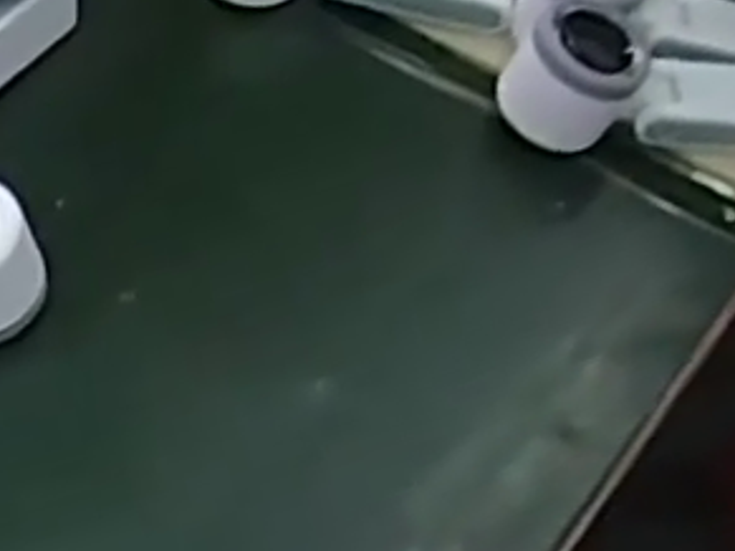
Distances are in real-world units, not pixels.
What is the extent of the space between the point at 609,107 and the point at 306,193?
0.525 ft

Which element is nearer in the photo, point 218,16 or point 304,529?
point 304,529

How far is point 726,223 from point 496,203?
0.355 feet

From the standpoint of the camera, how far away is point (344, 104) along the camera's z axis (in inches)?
30.42

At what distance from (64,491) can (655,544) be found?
794 mm

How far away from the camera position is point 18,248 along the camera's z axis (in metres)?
0.605

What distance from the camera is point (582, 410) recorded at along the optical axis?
0.636m

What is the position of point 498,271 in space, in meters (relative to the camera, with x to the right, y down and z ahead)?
(0.063, -0.002, 0.708)

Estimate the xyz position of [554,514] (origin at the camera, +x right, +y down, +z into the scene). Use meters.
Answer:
(0.076, 0.097, 0.597)

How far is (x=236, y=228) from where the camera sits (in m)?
0.760

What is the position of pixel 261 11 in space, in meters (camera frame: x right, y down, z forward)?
(-0.058, -0.143, 0.795)

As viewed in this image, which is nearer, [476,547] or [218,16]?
[476,547]

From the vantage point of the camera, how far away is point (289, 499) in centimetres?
58.2

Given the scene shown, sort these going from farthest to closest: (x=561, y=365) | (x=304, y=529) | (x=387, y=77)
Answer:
(x=387, y=77) → (x=561, y=365) → (x=304, y=529)

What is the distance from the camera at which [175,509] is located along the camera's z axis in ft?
1.905

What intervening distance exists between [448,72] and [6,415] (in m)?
0.301

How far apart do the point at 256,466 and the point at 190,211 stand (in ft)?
0.696

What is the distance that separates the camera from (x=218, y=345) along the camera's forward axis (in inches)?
25.25

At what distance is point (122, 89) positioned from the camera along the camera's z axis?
788mm

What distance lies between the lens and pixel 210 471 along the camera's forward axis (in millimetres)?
591

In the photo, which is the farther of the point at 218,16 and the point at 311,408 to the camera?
the point at 218,16

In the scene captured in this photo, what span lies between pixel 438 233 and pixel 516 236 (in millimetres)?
39

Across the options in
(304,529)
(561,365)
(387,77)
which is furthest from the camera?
(387,77)
